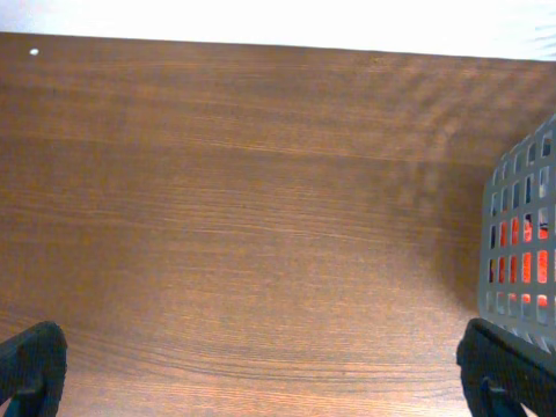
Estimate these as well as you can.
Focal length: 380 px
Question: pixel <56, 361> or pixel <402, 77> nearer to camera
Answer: Pixel <56, 361>

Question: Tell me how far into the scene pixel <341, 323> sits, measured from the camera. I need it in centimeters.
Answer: 43.0 centimeters

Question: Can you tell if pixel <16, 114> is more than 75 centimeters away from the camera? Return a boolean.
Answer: False

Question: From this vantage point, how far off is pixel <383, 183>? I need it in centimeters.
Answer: 46.2 centimeters

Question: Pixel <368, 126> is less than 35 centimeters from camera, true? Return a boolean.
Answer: False

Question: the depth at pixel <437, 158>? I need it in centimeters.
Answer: 46.7 centimeters

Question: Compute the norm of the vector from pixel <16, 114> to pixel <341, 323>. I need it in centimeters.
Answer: 48.9 centimeters

